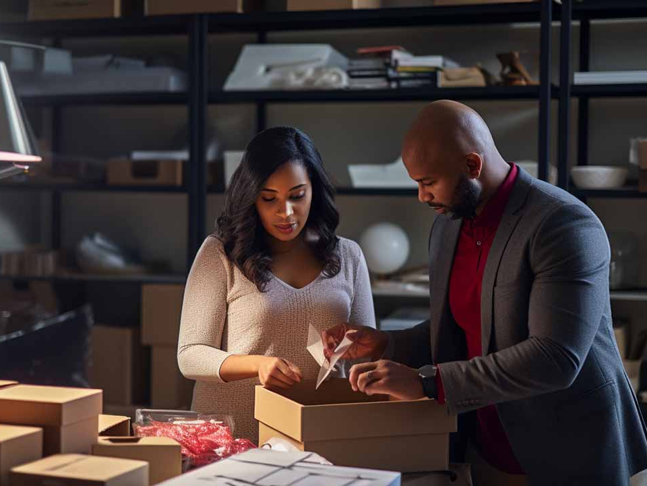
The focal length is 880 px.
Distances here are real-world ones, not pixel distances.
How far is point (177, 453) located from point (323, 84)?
2.32 m

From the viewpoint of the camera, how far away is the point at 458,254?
202 cm

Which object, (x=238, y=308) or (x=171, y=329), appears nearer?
(x=238, y=308)

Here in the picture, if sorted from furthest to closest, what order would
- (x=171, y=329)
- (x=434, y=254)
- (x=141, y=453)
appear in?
(x=171, y=329) > (x=434, y=254) > (x=141, y=453)

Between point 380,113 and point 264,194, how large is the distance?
6.36 feet

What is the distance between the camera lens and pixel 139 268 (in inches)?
154

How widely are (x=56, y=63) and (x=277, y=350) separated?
221 centimetres

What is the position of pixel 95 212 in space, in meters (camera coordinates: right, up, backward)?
(-1.11, 0.15, -4.23)

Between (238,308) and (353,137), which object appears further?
(353,137)

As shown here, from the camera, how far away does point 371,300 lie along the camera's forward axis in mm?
2309

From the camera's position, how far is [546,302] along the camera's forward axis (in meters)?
1.71

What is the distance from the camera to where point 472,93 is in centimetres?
342

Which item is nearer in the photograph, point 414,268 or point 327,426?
point 327,426

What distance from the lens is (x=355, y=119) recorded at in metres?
4.01

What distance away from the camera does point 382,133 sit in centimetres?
398

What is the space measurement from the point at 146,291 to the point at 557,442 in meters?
2.23

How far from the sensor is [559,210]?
1.77 metres

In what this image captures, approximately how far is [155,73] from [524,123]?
1.59 m

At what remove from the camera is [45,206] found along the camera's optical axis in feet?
14.0

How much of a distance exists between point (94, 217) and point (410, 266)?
1.55 m

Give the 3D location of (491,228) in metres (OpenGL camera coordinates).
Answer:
(0.36, 0.03, -1.92)

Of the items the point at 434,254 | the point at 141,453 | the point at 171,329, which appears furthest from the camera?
the point at 171,329

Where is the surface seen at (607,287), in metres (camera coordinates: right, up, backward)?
(0.57, -0.09, -1.81)
